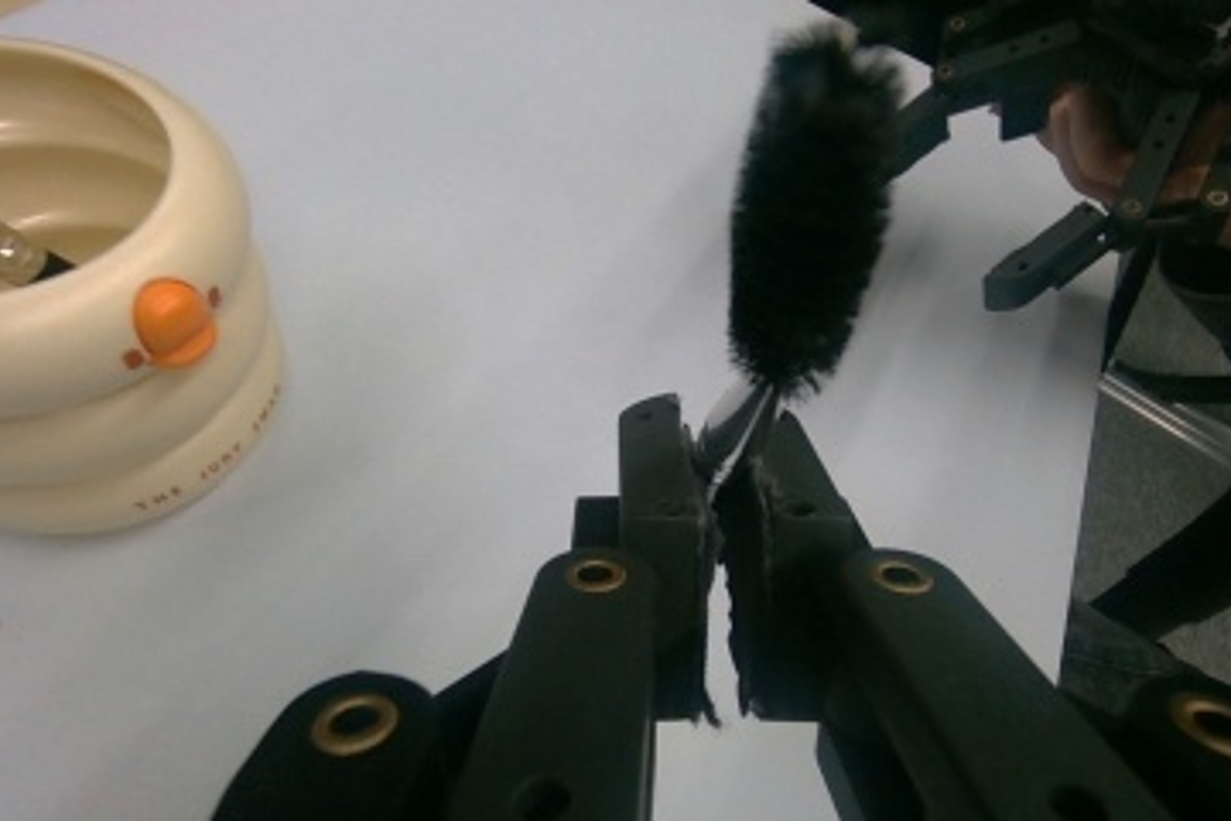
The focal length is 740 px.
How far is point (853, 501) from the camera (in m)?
0.293
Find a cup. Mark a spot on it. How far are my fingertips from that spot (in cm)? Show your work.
Where the fingertips would meet: pixel (703, 453), depth ≈ 11.2 cm
Cup: pixel (83, 343), depth ≈ 15.1 cm
Forward = object depth - fingertip depth = 15.1 - 11.2 = 3.9 cm
Right of the fingertips ≈ -12.4 cm
Down from the fingertips ≈ -2.0 cm
Distance = √(forward² + right² + down²) = √(3.9² + (-12.4)² + (-2.0)²) = 13.2 cm
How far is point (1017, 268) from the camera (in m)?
0.233
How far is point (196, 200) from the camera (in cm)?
16.8
